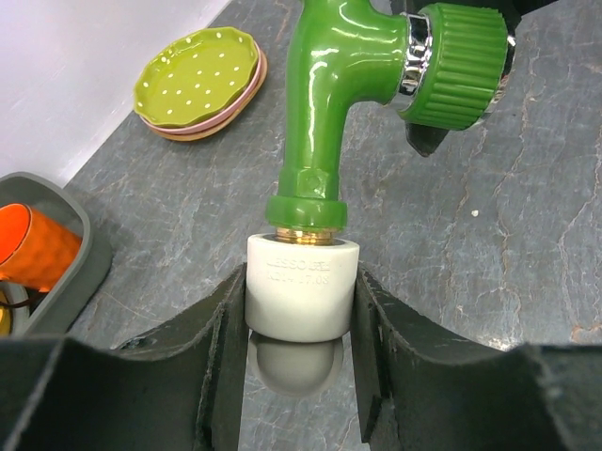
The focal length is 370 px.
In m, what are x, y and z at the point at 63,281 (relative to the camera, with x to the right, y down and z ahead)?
(-0.262, 0.059, 0.395)

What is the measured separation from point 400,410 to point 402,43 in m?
0.100

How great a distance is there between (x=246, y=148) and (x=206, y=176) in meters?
0.065

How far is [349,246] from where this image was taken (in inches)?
4.79

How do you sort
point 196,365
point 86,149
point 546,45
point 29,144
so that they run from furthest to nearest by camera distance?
point 86,149 > point 29,144 > point 546,45 > point 196,365

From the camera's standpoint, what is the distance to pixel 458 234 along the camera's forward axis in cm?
35.9

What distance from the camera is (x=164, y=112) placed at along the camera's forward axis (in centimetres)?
52.5

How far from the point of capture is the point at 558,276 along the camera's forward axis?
31.6 centimetres

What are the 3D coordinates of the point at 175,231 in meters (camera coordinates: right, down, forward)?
(-0.164, 0.006, 0.463)

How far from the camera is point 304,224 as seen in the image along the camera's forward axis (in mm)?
115

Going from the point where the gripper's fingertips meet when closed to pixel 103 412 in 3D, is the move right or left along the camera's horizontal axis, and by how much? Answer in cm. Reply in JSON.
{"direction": "left", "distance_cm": 2.1}

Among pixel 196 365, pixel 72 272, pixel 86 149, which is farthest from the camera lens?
pixel 86 149

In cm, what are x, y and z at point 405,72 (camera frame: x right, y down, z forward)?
(3.0, -4.7, 11.1)

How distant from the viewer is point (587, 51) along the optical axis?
41.3 cm

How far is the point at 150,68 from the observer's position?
0.565 meters

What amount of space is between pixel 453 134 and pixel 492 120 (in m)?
0.044

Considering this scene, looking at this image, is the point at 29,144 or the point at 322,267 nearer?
the point at 322,267

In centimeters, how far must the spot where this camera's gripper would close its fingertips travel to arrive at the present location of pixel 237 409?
5.5

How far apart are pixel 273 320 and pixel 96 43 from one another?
2.059 ft

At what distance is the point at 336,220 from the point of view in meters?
0.119

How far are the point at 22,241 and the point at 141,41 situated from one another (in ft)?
1.273

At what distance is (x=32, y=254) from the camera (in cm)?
41.7

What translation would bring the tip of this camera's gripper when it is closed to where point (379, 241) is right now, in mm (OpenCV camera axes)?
(77, -4, 230)

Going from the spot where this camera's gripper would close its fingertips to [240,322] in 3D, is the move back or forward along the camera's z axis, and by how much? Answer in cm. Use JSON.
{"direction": "back", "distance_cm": 3.1}

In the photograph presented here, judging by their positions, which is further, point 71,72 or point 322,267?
point 71,72

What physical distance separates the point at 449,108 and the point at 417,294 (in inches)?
10.08

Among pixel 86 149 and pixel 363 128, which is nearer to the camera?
pixel 363 128
